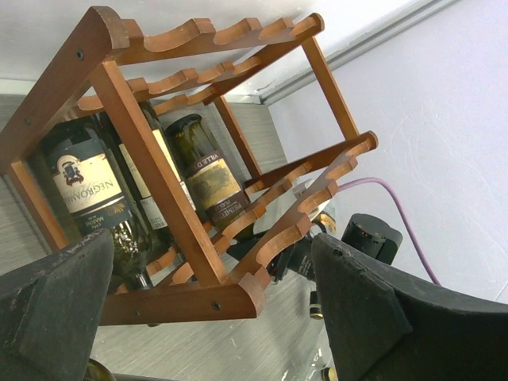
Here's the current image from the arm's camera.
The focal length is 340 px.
**Question:** Of two statements, 'the rack at 108,44 is left of the centre' and 'the rack at 108,44 is right of the centre', which is false, the second or the first?
**Answer:** The second.

**Question:** If arms enter from the left and right edges of the photo and the nearer arm always does the grasp, should the left arm take the bottle at 86,174?
**Answer:** Yes.

